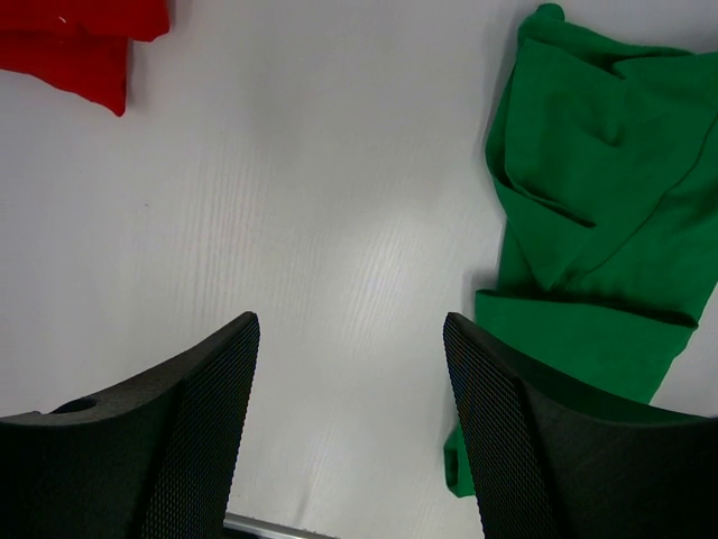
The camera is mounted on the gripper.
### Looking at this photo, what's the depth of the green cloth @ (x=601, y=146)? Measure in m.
Approx. 0.29 meters

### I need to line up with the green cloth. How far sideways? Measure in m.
Right 0.16 meters

